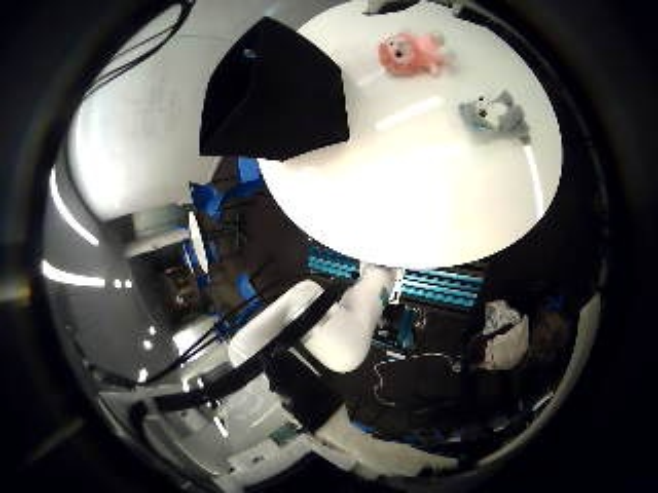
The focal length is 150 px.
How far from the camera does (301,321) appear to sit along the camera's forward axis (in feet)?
0.699

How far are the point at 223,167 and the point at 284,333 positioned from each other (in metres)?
3.651

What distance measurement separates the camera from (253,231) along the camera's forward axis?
2.262 meters

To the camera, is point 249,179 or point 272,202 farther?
point 272,202

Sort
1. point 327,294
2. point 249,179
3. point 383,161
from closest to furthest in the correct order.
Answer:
point 327,294 < point 383,161 < point 249,179

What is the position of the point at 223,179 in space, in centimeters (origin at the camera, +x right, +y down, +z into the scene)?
(-150.1, -91.1, 188.6)

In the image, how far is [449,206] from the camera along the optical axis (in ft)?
0.885

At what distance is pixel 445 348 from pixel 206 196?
9.711 feet

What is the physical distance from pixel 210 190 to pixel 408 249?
2.196 metres

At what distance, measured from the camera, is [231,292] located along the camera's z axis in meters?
3.784

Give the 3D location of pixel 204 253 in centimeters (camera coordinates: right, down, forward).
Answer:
(-154.1, 14.4, 163.4)

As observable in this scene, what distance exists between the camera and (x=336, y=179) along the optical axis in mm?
412

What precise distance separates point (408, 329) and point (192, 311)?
6.933m

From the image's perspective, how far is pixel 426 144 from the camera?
0.260m

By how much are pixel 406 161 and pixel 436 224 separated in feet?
0.519

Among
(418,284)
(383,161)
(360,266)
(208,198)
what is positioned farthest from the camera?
(208,198)

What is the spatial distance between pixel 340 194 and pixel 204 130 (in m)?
0.418

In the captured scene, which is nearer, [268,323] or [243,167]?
[268,323]

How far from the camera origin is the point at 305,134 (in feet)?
1.000

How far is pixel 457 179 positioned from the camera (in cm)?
24.4

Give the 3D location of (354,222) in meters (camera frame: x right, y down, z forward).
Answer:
(0.076, -0.053, 0.413)

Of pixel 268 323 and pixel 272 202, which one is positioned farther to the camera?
pixel 272 202

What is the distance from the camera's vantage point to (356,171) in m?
0.372
